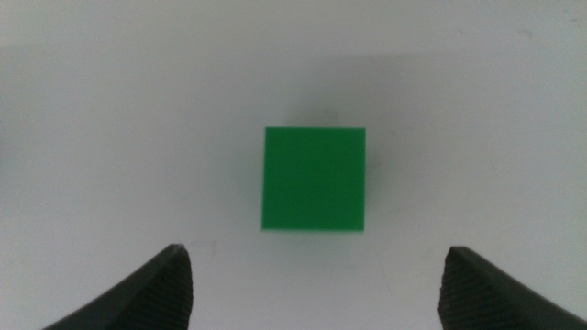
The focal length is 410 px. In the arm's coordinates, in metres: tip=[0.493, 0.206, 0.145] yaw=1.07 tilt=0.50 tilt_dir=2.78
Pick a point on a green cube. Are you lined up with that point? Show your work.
Green cube: pixel (315, 156)
Where the gripper would land: (322, 247)
Gap right in the image ≈ -0.003 m
Gap up in the image ≈ 0.046 m
Image right, in the arm's axes = (cos(yaw), sin(yaw)) = (cos(1.07), sin(1.07)) = (0.480, 0.877)
Image up, in the arm's axes = (-sin(yaw), cos(yaw)) = (-0.877, 0.480)
Move = gap right × image right + gap up × image up = -0.003 × (0.480, 0.877) + 0.046 × (-0.877, 0.480) = (-0.042, 0.019) m
New position = tip + move = (0.493, 0.206) + (-0.042, 0.019) = (0.451, 0.225) m
Distance to move = √((-0.042)² + 0.019²) = 0.046 m
Lined up (within 0.02 m)? 0.046 ≥ 0.02, so no
